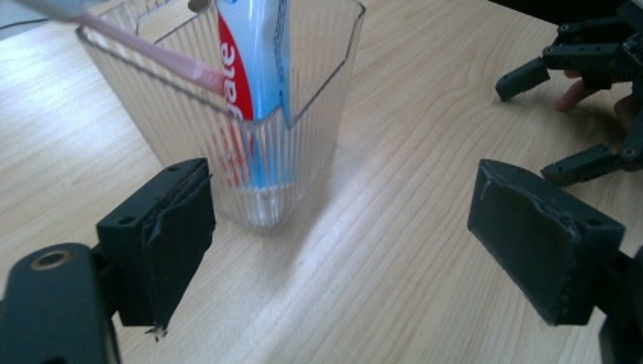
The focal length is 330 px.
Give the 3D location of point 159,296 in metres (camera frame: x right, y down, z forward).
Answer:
(-0.034, 0.025, 0.070)

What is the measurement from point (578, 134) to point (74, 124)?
0.418 meters

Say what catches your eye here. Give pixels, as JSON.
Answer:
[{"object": "clear ribbed cup", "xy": [266, 152]}]

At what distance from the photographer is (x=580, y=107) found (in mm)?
302

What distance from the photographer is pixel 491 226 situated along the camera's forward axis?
8.8cm

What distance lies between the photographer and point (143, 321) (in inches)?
2.72

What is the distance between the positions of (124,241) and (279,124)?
0.100 meters

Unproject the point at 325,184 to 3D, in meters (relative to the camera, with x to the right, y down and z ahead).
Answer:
(0.004, 0.002, 0.236)

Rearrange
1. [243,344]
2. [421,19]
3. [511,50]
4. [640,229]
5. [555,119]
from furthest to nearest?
[421,19] → [511,50] → [555,119] → [640,229] → [243,344]

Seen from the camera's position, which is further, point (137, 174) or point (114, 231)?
point (137, 174)

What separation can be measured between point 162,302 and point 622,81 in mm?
333

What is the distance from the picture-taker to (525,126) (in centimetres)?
28.3

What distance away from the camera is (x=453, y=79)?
317 millimetres

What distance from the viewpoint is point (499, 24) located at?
386mm

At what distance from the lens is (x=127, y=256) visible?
0.066 metres

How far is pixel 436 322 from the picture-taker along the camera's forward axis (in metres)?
0.184

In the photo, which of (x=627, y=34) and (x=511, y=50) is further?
(x=511, y=50)
